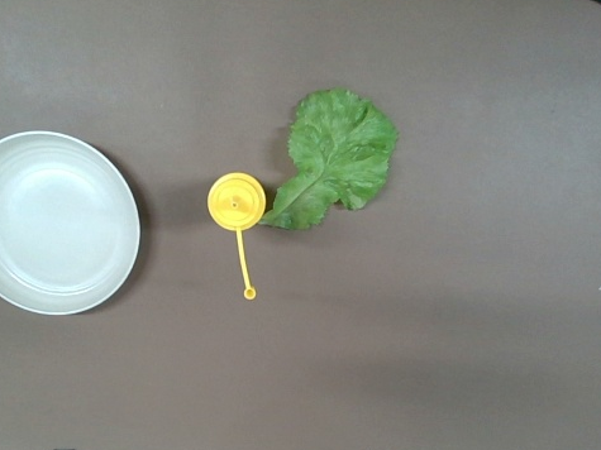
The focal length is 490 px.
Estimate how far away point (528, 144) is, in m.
0.521
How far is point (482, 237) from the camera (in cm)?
54.5
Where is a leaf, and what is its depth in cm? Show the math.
Location: (343, 138)
Opposite edges: (315, 224), (357, 95)
Apparent span = √((357 − 315)² + (224 − 95)²) = 136 px
True span ≈ 14.0 cm
Distance = focal length × true span / apparent span = 490 × 14.0 / 136 = 50.4 cm
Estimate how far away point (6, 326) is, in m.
0.577
